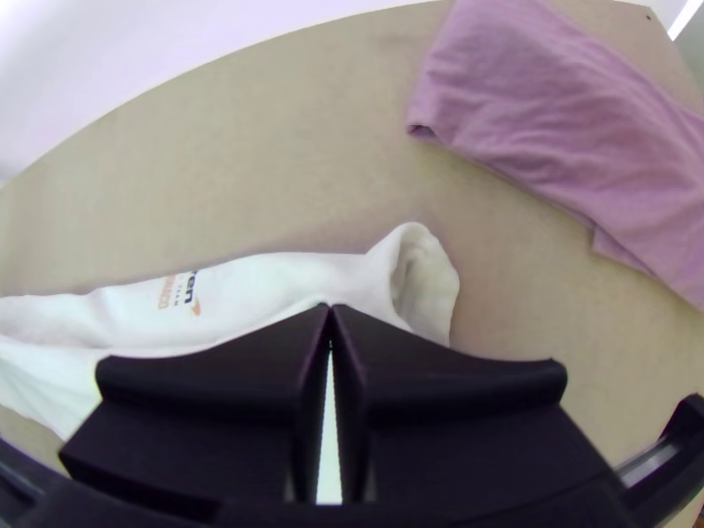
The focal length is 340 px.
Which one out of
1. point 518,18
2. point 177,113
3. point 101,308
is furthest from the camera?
point 177,113

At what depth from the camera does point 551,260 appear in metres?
0.19

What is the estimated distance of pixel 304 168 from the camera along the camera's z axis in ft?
0.73

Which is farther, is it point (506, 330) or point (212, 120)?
point (212, 120)

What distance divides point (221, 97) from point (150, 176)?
9.4 centimetres

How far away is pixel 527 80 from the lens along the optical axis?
0.549 feet

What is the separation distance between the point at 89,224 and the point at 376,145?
0.947 feet

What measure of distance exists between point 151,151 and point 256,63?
0.12m

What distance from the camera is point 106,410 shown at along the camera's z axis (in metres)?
0.04

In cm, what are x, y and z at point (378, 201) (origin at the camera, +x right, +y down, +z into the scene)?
(1.7, -3.9, 21.1)

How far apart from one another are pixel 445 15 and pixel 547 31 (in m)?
0.09

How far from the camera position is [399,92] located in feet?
0.69

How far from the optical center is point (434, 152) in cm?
20.6

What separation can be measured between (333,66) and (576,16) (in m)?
0.23

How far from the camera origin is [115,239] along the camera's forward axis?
0.25 meters

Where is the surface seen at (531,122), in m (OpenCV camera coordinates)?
(0.113, -0.084, 0.174)

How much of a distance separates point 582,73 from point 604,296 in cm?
14.8

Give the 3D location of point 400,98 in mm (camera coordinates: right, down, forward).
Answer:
(35, -114, 211)

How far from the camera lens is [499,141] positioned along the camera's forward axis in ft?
0.59

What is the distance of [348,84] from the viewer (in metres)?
0.22

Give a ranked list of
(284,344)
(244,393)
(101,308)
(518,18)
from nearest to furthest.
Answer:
(244,393) < (284,344) < (518,18) < (101,308)

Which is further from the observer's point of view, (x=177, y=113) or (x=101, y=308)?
(x=177, y=113)

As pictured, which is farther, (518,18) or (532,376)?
(518,18)
